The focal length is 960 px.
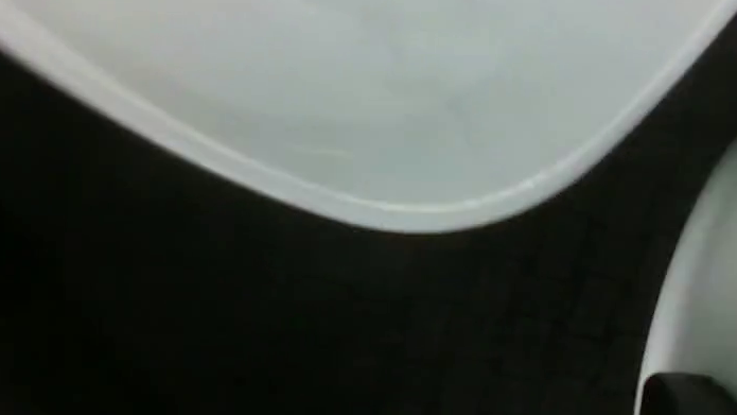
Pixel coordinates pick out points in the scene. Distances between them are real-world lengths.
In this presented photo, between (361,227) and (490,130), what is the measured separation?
1.06 inches

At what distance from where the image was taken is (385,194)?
157 millimetres

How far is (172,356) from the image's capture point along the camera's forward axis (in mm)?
162

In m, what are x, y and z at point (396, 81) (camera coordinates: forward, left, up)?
(0.150, -0.004, 0.020)

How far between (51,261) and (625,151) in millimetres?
97

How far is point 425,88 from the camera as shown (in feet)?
0.50

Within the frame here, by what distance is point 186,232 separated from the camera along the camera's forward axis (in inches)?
6.10

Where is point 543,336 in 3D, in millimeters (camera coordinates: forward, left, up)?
(177, -32, -24)

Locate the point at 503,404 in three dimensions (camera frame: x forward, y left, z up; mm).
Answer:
(180, -25, -37)

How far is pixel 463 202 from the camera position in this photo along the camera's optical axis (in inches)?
6.33

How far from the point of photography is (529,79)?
0.15m

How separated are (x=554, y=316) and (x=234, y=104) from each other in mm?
72

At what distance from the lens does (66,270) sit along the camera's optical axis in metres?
0.15

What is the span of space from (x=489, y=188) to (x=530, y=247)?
16 millimetres

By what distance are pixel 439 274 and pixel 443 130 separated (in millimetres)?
28

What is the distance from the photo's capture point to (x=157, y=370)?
0.16 metres

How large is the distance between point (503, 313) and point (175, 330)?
5.8 cm

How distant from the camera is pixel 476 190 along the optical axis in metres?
0.16
